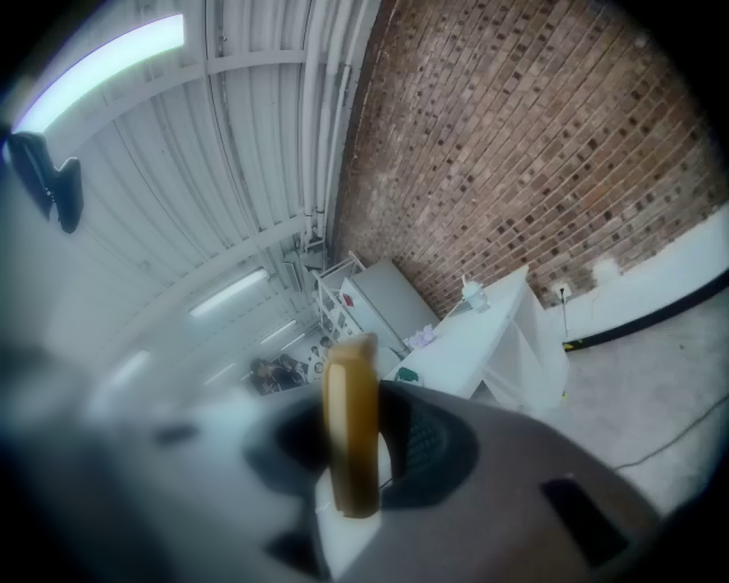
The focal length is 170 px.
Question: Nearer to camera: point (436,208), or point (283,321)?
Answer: Point (436,208)

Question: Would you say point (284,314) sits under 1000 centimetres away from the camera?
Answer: Yep

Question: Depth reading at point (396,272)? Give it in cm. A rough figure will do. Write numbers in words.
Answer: One hundred seventy-five centimetres

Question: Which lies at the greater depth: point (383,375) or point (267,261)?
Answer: Point (267,261)

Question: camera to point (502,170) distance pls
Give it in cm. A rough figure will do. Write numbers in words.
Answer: Sixty-eight centimetres

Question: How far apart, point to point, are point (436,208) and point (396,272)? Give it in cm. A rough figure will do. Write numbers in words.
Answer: Seventy-five centimetres

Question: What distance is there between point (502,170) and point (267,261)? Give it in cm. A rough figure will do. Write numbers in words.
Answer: Three hundred nine centimetres

